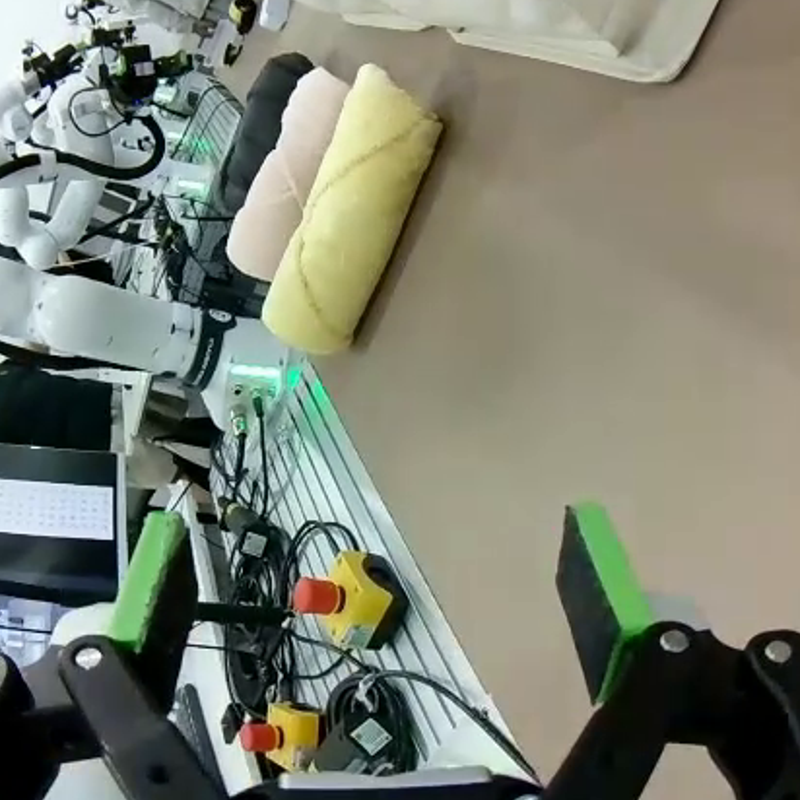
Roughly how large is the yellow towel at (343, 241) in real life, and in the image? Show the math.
True size ≈ 21.9 cm
Opposite edges: (300, 349), (403, 91)
Size in the image = √((403 − 300)² + (349 − 91)²) = 278 px
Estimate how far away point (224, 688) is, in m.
0.979
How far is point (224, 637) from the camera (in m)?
1.010
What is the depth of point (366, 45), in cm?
74.8
